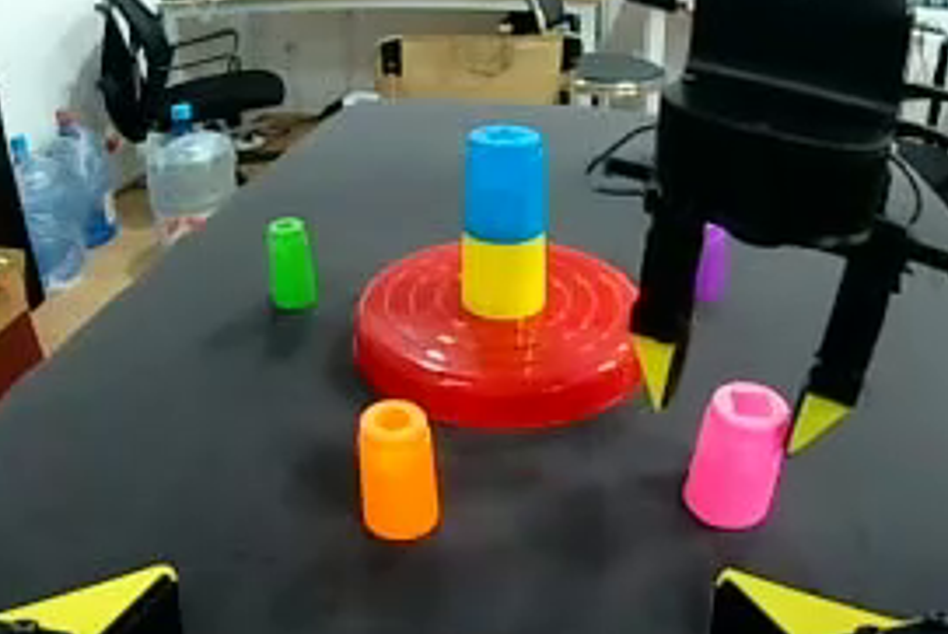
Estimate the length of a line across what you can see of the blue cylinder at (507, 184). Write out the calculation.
Real span ~ 6.0 cm
Endpoints: (507, 127), (507, 243)
Span in pixels = 243 - 127 = 116 px
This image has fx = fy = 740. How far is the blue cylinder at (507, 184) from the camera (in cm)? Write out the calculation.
Distance from the camera = focal length * real span / span in pixels = 740 * 6.0 / 116 = 38.3 cm
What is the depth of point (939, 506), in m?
0.302
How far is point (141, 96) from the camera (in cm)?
241.5
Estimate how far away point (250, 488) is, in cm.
33.0
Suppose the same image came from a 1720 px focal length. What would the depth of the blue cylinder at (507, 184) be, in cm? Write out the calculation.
Distance from the camera = focal length * real span / span in pixels = 1720 * 6.0 / 116 = 89.0 cm
